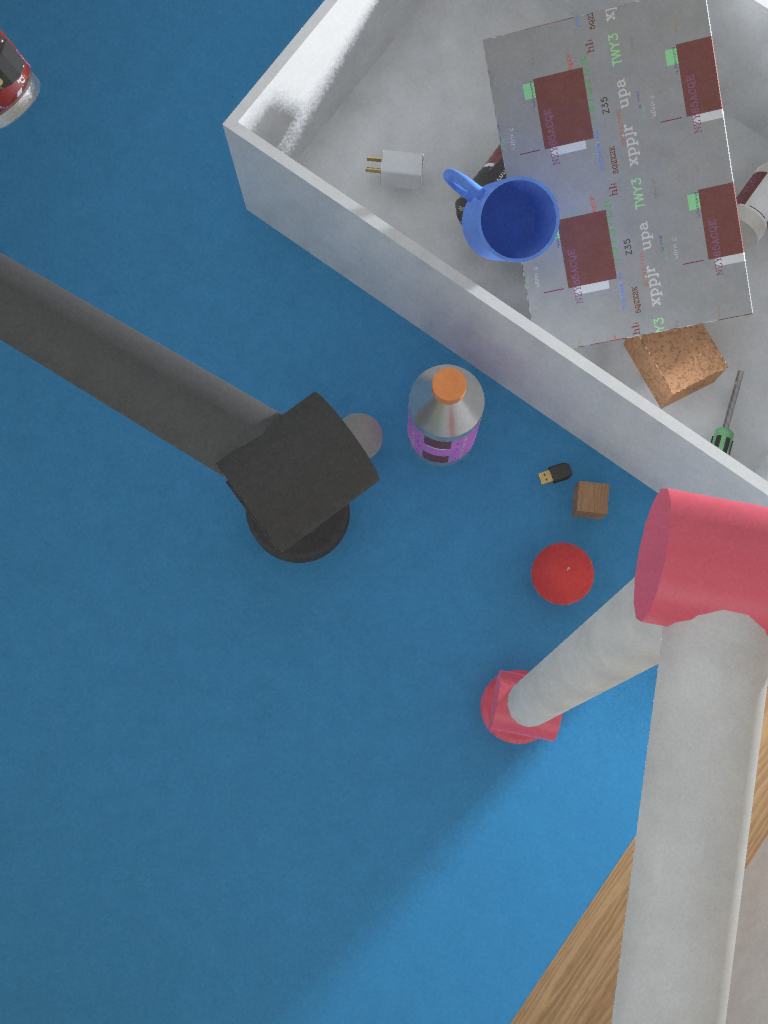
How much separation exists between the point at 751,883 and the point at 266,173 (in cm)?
119.9

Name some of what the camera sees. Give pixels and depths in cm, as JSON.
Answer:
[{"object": "bottle", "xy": [444, 414], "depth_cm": 99.0}, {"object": "box", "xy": [676, 361], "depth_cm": 108.4}]

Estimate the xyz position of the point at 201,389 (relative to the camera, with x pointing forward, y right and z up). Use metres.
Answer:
(0.772, -0.127, 0.085)

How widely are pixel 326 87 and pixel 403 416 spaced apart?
34.6 centimetres

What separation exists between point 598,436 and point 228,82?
22.03 inches

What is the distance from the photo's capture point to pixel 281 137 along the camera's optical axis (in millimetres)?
1114

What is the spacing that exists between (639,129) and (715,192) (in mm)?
90

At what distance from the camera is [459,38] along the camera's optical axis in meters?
1.210

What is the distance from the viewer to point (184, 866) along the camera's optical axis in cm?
105.1

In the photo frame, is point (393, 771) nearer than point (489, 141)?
Yes

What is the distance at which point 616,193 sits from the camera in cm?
101.9

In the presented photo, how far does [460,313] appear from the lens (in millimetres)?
1036

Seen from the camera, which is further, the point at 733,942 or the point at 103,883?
the point at 103,883

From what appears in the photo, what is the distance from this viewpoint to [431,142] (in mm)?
1186

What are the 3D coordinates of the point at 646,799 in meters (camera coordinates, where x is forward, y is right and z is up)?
(0.412, 0.098, -0.107)

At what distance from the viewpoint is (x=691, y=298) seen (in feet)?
3.357

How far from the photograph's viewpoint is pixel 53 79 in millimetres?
1208

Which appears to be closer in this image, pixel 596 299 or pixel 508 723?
pixel 508 723
